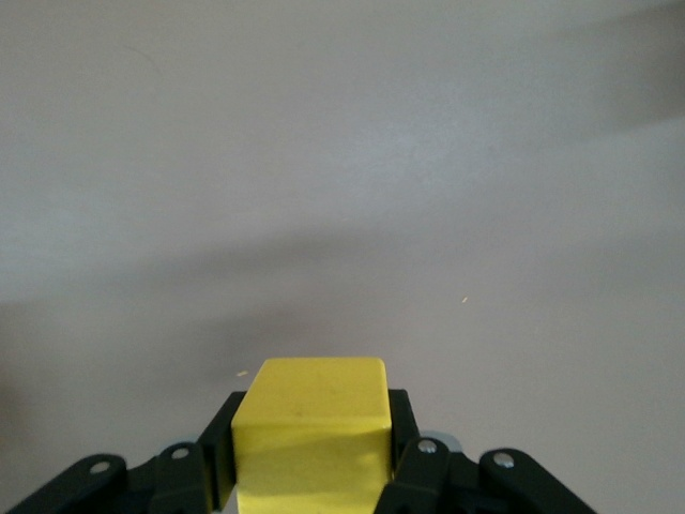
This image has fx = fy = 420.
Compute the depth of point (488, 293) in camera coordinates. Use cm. approximately 42.3 centimetres
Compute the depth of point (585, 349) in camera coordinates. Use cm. approximately 42.9 centimetres
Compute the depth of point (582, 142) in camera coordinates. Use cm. approximately 39.8 centimetres
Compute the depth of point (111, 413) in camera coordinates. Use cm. approximately 45.2 centimetres
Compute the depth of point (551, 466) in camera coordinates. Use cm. approximately 45.0 centimetres
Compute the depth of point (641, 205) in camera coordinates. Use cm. approximately 40.5 centimetres
